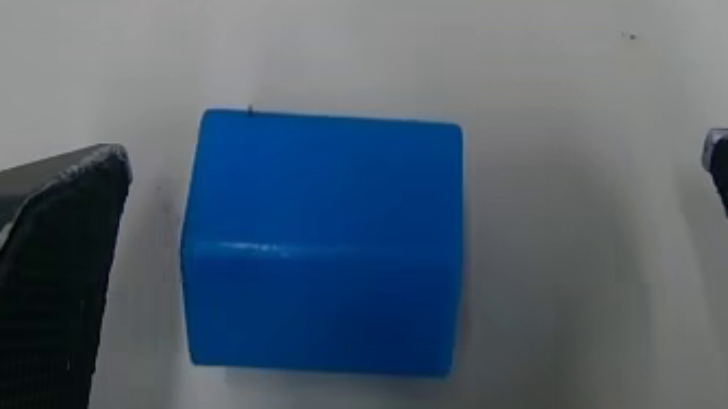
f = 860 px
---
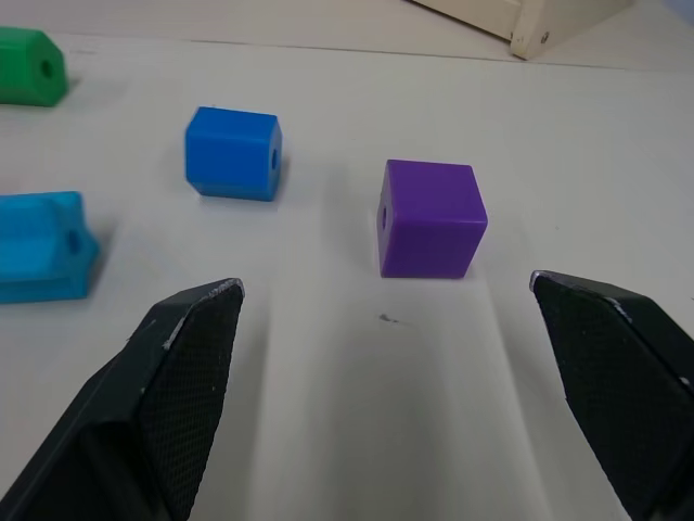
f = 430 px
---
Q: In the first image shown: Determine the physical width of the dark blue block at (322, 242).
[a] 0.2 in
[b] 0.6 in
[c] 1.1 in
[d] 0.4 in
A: c
